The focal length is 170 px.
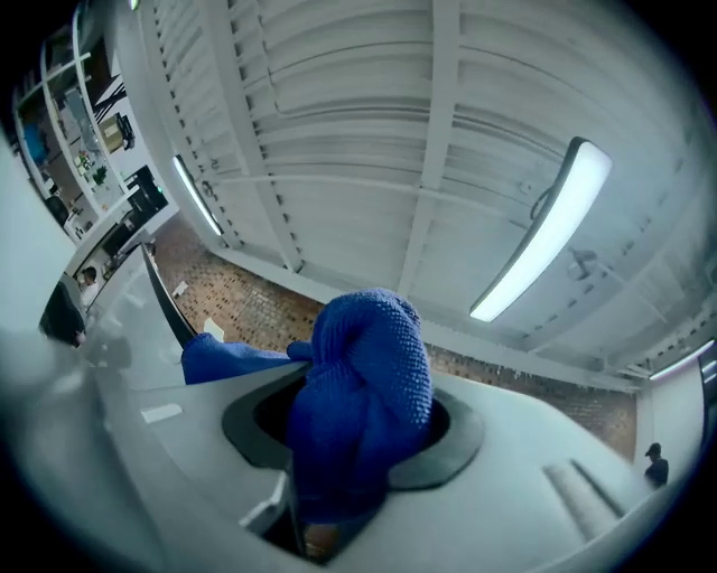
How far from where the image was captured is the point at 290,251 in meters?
2.056

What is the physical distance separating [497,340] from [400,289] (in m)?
1.177

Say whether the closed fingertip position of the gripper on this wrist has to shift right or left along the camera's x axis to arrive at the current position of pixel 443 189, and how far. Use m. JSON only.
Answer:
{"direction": "right", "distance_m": 0.514}

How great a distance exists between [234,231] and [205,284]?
3.419 feet

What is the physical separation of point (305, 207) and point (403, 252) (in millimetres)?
1022

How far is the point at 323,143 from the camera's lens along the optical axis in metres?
0.995

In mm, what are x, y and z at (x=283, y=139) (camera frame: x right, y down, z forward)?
(-572, -1121, 1058)

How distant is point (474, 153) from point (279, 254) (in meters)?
2.517

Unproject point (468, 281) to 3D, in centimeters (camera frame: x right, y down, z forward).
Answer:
(94.0, 1.0, 126.7)

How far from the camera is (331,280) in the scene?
82.84 inches

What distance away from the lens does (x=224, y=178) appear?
162.5cm

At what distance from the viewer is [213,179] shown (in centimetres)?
170.3

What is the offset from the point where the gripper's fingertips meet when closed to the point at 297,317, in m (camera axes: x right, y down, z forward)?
(-0.652, 0.363, 1.719)

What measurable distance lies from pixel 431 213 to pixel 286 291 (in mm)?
1831

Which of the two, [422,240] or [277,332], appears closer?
[422,240]

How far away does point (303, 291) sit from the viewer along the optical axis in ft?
6.670

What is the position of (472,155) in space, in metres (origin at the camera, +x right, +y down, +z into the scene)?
(0.605, -0.655, 0.662)

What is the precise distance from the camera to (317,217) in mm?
1570

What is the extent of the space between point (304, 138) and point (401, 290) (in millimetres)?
1542

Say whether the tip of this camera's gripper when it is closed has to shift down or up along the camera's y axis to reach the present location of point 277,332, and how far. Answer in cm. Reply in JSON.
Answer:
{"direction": "down", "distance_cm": 52.6}

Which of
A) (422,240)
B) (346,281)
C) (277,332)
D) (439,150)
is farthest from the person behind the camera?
(346,281)

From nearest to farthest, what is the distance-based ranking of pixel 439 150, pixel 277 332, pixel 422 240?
pixel 439 150 < pixel 422 240 < pixel 277 332

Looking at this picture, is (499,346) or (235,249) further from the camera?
(235,249)

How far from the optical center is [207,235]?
103.35 inches

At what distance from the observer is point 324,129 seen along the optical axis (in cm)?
91.0

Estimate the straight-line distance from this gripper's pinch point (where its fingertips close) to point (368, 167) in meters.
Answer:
1.222

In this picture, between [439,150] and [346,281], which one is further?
[346,281]
